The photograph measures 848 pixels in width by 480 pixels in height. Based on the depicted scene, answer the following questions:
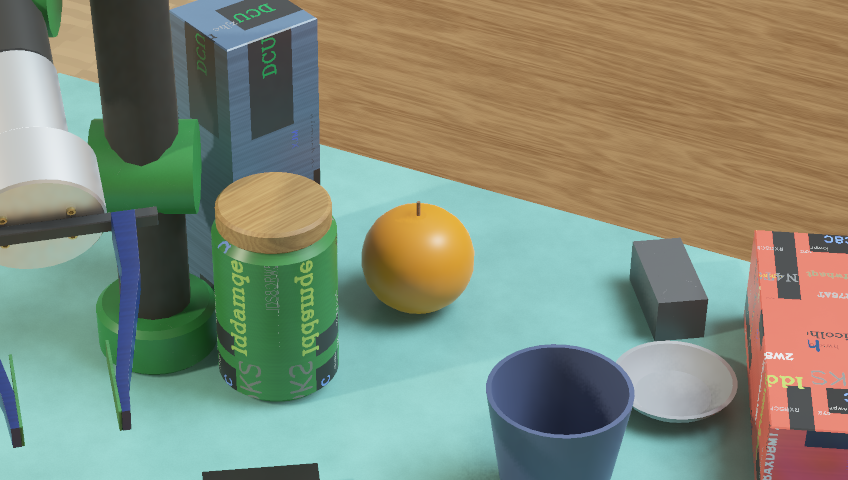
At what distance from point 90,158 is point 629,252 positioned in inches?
19.44

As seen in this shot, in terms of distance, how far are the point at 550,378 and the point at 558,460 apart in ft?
0.246

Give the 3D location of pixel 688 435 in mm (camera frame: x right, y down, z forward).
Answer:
(163, 120, 1240)

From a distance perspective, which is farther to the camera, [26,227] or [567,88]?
[567,88]

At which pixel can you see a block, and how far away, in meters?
(668, 289), 1.312 meters

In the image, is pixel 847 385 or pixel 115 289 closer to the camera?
pixel 847 385

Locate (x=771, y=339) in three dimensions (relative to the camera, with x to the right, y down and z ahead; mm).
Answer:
(208, 60, 1206)

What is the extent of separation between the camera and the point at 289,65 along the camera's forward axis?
125.4cm

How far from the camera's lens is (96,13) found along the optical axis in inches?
44.94

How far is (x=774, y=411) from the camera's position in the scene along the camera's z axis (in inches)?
45.30

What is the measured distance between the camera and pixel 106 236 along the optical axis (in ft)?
4.618

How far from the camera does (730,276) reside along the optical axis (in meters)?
1.378

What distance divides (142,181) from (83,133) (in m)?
0.328

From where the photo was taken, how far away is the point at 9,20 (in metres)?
1.067

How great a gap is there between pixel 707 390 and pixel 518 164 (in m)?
0.632

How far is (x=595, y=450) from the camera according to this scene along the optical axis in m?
1.124

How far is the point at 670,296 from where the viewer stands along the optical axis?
1306mm

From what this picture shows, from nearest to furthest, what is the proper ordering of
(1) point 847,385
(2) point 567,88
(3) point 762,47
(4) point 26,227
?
1. (4) point 26,227
2. (1) point 847,385
3. (3) point 762,47
4. (2) point 567,88
